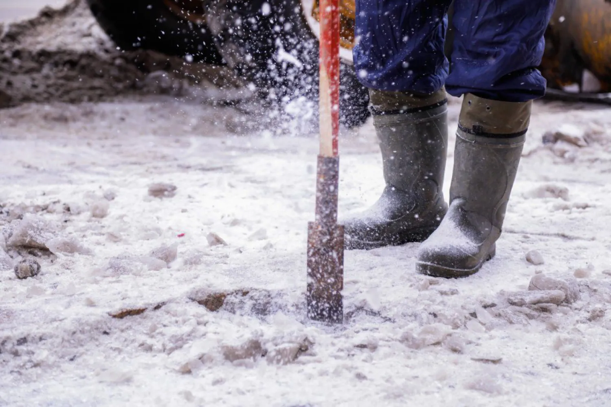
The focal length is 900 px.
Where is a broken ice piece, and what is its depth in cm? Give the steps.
Location: (536, 297)
Edge pixels: (507, 299), (565, 296)
Apparent span = √((565 − 507)² + (299 − 296)²) = 58 px
Real span ≈ 10.7 cm
Distance from the camera = focal length × real span ÷ apparent span = 900 × 10.7 ÷ 58 = 166.0 cm
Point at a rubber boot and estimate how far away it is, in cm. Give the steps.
Location: (476, 187)
Edge pixels: (449, 277), (504, 103)
Apparent span = √((504 − 449)² + (277 − 103)²) = 182 px
Real span ≈ 36.8 cm
Distance from the camera = focal length × real span ÷ apparent span = 900 × 36.8 ÷ 182 = 182.0 cm
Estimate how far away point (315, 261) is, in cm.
155.3
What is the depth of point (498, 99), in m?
1.760
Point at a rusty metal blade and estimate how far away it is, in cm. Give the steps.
Location: (324, 272)
Edge pixels: (324, 224), (326, 321)
Apparent span = √((326 − 324)² + (321 − 224)²) = 97 px
Real span ≈ 16.6 cm
Distance from the camera = focal length × real span ÷ apparent span = 900 × 16.6 ÷ 97 = 154.0 cm
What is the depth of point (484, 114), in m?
1.781
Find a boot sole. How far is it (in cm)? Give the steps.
Location: (394, 242)
Edge pixels: (344, 247), (434, 230)
Apparent span = √((434 − 344)² + (247 − 230)²) = 92 px
Real span ≈ 20.4 cm
Distance from the camera = focal length × real span ÷ apparent span = 900 × 20.4 ÷ 92 = 199.6 cm
